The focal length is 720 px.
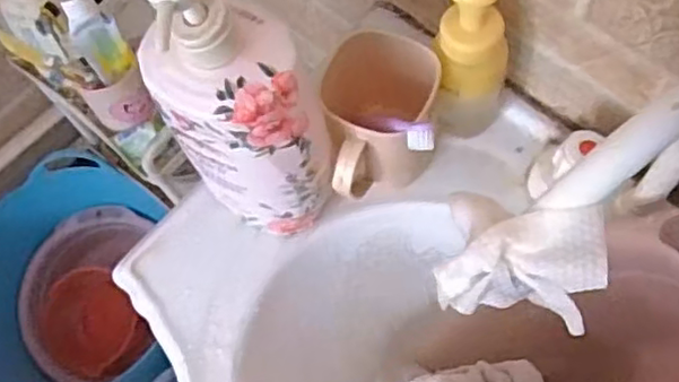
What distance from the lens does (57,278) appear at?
1.23 metres

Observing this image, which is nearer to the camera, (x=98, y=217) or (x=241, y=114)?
(x=241, y=114)

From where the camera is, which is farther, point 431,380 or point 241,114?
point 431,380

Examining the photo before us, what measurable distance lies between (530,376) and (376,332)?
7.30 inches

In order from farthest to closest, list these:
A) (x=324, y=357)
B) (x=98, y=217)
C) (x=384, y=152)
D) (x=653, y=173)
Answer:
1. (x=98, y=217)
2. (x=324, y=357)
3. (x=384, y=152)
4. (x=653, y=173)

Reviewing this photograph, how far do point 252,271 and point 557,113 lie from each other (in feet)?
0.94

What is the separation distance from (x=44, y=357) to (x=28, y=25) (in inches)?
23.85

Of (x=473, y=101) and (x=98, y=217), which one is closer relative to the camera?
(x=473, y=101)

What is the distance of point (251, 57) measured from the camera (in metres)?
0.40

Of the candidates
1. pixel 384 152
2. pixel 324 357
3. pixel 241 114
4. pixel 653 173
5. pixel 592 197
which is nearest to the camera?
pixel 592 197

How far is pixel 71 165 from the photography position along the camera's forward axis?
3.962 feet

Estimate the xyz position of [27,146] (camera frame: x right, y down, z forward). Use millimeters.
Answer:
(-493, -71, 1155)

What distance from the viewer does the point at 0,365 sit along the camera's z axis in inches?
46.28

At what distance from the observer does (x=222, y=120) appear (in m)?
0.40

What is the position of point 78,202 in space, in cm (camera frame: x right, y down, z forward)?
(-44.9, 2.0, 125.5)

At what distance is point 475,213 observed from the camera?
0.35 meters

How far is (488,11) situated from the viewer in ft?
1.61

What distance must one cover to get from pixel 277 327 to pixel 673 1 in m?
0.37

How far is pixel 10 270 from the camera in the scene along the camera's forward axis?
1218 mm

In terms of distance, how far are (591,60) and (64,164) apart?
94.0cm

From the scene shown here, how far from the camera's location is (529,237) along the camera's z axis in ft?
1.03

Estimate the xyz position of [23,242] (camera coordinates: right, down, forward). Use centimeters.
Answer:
(-52.9, 8.6, 122.3)

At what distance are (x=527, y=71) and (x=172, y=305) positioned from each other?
34.4 cm
